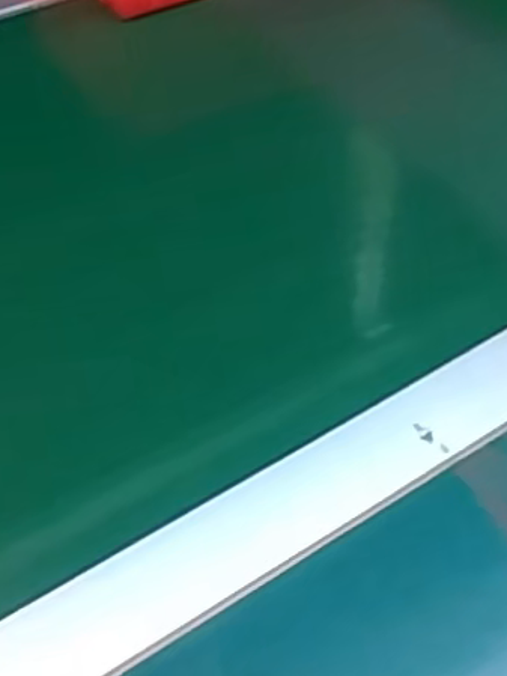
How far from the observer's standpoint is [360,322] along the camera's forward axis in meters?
0.678

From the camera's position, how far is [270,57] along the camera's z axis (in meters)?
0.677

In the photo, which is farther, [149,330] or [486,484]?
[149,330]

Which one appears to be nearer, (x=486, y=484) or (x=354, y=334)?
(x=486, y=484)

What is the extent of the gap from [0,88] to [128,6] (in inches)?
4.24

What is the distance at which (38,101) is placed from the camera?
0.633 meters

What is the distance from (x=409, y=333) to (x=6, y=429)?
0.306m

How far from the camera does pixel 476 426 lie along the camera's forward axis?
1.202 feet

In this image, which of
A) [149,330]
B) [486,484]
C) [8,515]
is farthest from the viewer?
[149,330]

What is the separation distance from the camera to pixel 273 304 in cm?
68.6

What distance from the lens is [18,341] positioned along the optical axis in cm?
62.7

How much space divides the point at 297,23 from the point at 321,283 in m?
0.199

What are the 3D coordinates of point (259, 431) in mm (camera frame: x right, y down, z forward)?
(5, 72, 671)

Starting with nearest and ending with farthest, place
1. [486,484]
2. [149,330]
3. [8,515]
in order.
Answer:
[486,484], [8,515], [149,330]

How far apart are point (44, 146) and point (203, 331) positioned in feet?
0.587

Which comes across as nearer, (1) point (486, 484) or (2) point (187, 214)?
(1) point (486, 484)

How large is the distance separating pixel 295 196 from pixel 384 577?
16.53 inches

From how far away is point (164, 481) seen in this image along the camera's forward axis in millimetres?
652

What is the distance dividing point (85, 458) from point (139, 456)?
1.57 inches

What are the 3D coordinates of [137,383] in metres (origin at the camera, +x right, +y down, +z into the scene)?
(-0.087, 0.034, 0.657)

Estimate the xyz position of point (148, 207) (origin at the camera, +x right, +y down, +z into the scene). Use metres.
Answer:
(-0.080, -0.100, 0.674)

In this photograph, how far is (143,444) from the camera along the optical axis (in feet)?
2.137

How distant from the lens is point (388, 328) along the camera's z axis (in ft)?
2.215
